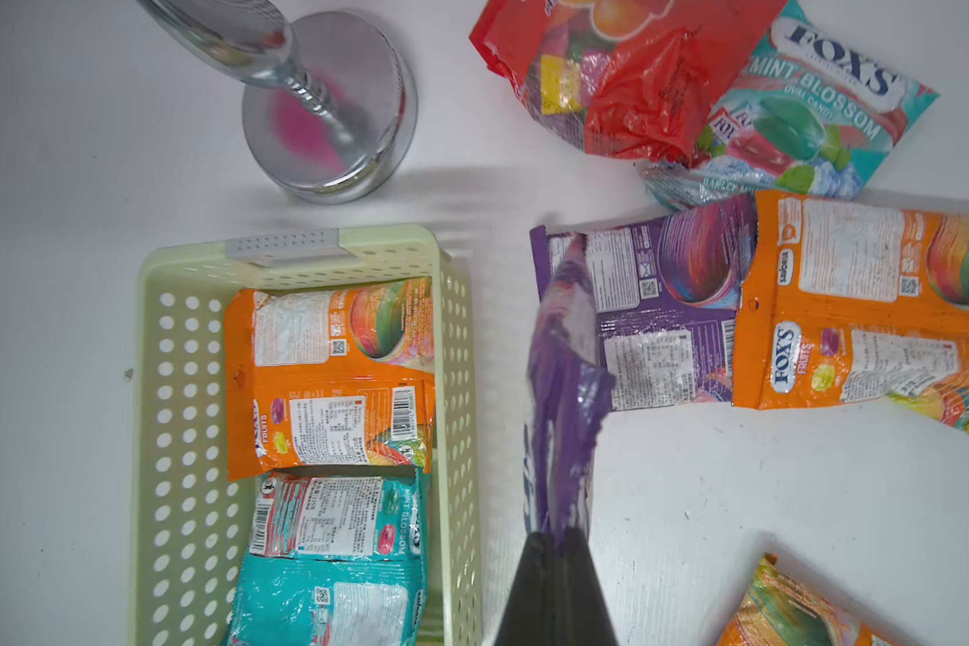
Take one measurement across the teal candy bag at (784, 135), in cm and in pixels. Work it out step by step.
Physical size ≈ 11.1 cm
Edge pixels: (731, 87), (854, 197)
Apparent size = √((854 − 731)² + (197 − 87)²) = 165 px
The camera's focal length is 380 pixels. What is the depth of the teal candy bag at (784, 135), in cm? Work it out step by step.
Distance from the camera = focal length × physical size / apparent size = 380 × 11.1 / 165 = 25.6 cm
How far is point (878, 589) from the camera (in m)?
0.262
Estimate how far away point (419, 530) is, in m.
0.273
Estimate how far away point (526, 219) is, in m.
0.308
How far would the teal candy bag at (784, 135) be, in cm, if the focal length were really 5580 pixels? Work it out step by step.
Distance from the camera = focal length × physical size / apparent size = 5580 × 11.1 / 165 = 375.4 cm
